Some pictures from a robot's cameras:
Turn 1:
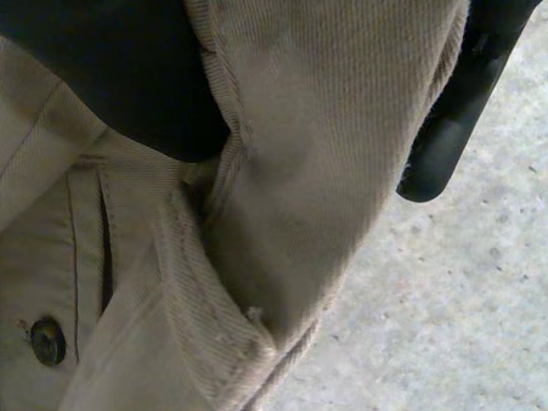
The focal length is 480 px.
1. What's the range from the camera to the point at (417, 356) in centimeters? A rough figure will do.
65cm
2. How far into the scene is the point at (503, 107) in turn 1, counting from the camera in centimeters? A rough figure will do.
64cm
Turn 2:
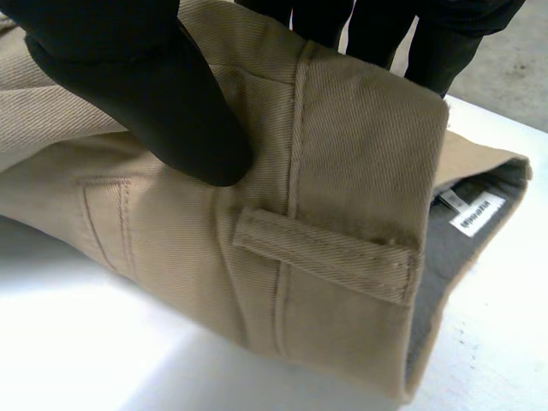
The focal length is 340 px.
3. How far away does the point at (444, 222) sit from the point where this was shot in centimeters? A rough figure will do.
23cm
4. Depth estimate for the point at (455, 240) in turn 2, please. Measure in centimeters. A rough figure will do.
22cm
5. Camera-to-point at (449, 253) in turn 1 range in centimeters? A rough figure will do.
65cm
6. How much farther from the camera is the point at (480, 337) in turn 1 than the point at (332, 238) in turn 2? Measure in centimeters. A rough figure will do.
53cm
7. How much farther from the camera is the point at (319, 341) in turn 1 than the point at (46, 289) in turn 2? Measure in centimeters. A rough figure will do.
56cm
